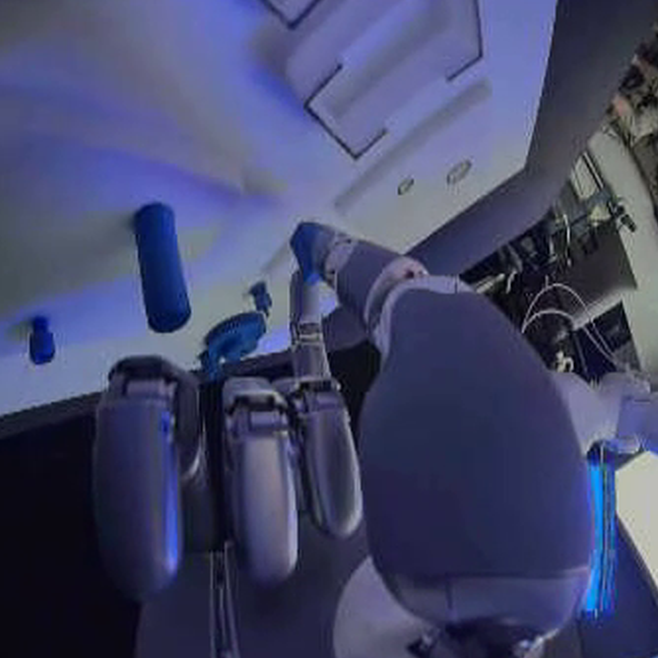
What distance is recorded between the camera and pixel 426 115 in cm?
12.6

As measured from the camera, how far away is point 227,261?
16.4 cm

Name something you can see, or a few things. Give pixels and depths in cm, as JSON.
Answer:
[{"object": "blue cylinder", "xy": [160, 264], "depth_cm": 8.3}]

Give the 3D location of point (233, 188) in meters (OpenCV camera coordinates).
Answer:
(-0.044, -0.052, 0.113)

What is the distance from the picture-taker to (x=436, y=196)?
0.198 m

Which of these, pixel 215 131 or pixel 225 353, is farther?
pixel 225 353

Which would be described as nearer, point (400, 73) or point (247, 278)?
point (400, 73)

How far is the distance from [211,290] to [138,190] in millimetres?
102

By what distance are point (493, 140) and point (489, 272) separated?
60.53 inches

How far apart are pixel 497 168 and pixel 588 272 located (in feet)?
4.411

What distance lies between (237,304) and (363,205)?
0.406 feet

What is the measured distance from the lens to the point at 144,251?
8.4 cm

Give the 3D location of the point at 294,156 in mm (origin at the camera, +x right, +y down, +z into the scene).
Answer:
(-17, -66, 117)

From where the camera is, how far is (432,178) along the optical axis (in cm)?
17.2

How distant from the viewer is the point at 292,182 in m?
0.132

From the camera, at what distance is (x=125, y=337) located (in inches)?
6.44

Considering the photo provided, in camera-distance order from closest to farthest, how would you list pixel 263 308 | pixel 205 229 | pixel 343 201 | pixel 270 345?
pixel 205 229 → pixel 343 201 → pixel 263 308 → pixel 270 345

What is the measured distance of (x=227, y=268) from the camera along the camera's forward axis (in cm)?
17.0
